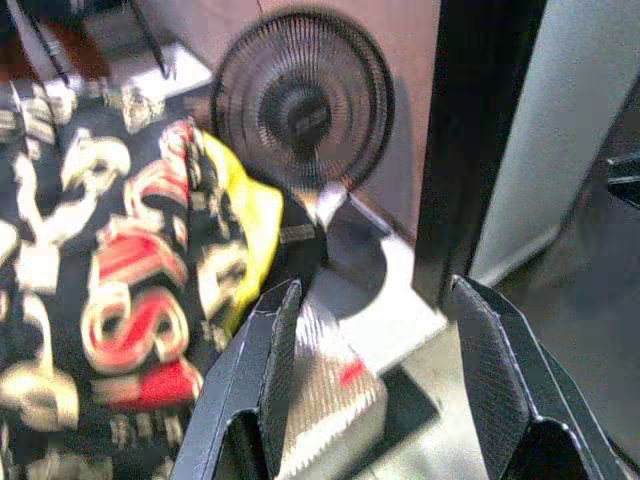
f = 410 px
Can you see whether the point at [349, 69] or the point at [280, 262] is farther from the camera? Format: JSON
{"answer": "point at [349, 69]"}
What depth does the camera see the point at [130, 232] at in inches? Format: JSON
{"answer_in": 10.8}
Is the point at [139, 128] less than 30 in from the camera? Format: JSON
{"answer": true}
Please verify whether the lens is less than 2 in from the point at [245, 399]. Format: JSON
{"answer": false}
In terms of distance from the camera, does the point at [281, 410] exceed the point at [360, 286]? Format: JSON
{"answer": false}
distance from the point at [245, 399] to the point at [281, 410] in inches? Format: JSON
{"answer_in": 0.7}
